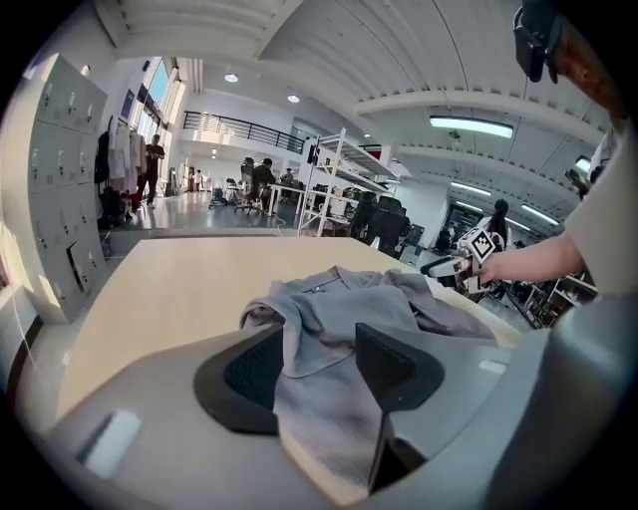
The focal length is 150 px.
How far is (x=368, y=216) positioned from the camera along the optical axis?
6.536ft

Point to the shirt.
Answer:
(328, 320)

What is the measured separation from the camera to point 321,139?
216.9cm

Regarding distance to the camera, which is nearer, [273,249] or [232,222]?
[273,249]

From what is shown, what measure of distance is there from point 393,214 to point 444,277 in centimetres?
149.2

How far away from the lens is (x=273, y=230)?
98.99 inches

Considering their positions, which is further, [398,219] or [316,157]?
[316,157]

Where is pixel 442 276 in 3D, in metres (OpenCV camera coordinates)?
(0.345, 0.064, 0.342)

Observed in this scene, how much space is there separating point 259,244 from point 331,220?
179.2 cm

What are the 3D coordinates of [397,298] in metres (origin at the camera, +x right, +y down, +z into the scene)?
(0.108, 0.061, 0.184)

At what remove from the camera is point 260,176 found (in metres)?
2.910

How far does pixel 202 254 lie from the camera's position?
1.190 feet

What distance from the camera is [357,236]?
6.904ft

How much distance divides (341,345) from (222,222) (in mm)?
2764

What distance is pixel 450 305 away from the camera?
380mm

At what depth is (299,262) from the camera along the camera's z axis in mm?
453

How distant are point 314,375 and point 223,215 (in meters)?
3.288

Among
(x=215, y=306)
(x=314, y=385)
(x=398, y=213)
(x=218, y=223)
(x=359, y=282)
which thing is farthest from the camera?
(x=218, y=223)
